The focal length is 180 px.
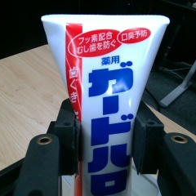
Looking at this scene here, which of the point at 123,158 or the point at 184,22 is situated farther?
the point at 184,22

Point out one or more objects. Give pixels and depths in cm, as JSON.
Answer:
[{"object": "toothpaste tube", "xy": [106, 101], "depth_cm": 7.9}]

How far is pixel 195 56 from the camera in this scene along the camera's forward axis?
1.95 m

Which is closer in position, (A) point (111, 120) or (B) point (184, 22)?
(A) point (111, 120)

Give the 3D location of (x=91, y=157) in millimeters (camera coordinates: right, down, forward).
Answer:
(-3, 28, 85)

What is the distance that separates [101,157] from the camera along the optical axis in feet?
0.28

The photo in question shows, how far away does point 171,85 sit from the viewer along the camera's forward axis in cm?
175.9

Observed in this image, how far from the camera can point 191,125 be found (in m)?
1.41

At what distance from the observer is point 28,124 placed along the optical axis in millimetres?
375

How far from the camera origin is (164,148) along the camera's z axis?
70 millimetres

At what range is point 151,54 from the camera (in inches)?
3.02

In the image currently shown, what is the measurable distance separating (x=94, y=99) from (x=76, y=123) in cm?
1.3

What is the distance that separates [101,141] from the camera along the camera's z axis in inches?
3.29

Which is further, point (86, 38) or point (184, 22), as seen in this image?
point (184, 22)

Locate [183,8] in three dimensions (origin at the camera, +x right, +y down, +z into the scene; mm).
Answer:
(443, -466, 947)

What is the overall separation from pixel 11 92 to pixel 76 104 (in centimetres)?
41.4

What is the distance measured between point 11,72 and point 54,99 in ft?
0.55
